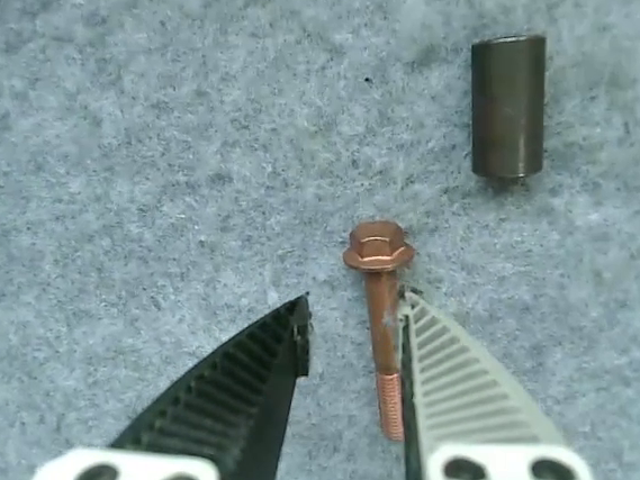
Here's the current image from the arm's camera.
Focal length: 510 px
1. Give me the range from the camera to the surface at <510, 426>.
0.085m
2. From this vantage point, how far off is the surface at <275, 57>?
0.146m
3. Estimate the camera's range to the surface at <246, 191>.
0.159m
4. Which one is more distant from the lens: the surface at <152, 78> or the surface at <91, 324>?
the surface at <91, 324>
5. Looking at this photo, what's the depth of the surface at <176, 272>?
0.172m
